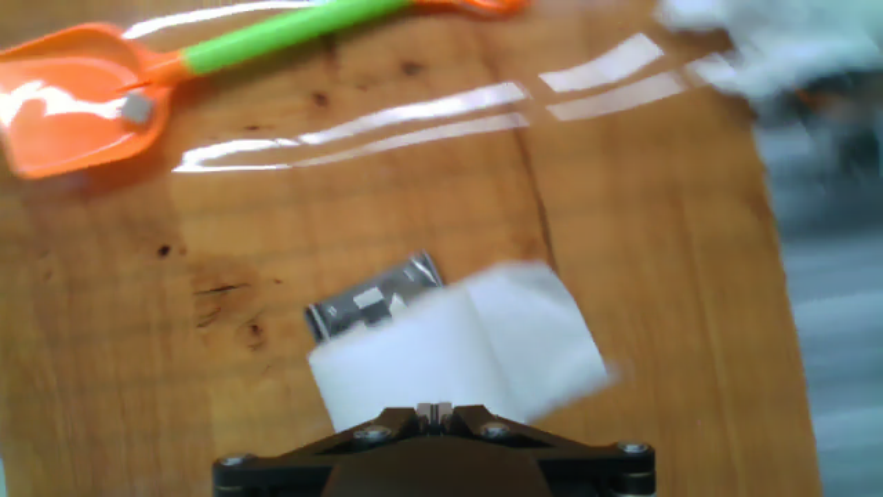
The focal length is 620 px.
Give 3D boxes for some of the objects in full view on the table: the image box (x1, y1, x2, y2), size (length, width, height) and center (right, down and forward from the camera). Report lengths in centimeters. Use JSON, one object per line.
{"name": "white paper", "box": [309, 262, 608, 431], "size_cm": [17.4, 11.3, 11.8], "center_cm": [2.2, 7.9, 40.8]}

